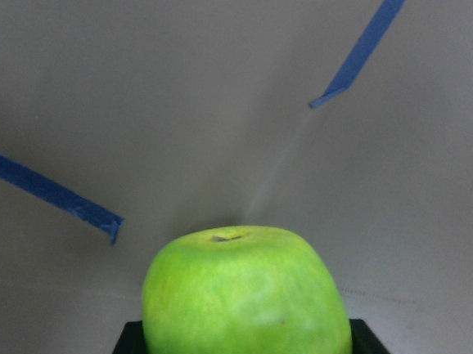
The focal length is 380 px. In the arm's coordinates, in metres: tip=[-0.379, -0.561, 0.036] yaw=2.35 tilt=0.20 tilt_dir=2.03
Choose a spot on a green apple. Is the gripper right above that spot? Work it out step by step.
Green apple: at (245, 315)
Where the gripper would land: (242, 333)
Gap right in the picture ≈ -0.006 m
Gap up in the picture ≈ 0.023 m
Picture right, in the arm's axes = (cos(yaw), sin(yaw)) = (cos(2.35), sin(2.35)) = (-0.703, 0.711)
Picture up, in the arm's axes = (-sin(yaw), cos(yaw)) = (-0.711, -0.703)
Move = gap right * picture right + gap up * picture up = -0.006 * (-0.703, 0.711) + 0.023 * (-0.711, -0.703) = (-0.012, -0.020) m
New position = tip + move = (-0.379, -0.561) + (-0.012, -0.020) = (-0.391, -0.581) m
Distance to move = sqrt((-0.012)^2 + (-0.020)^2) = 0.023 m
Lined up (within 0.02 m)? 0.023 >= 0.02, so no
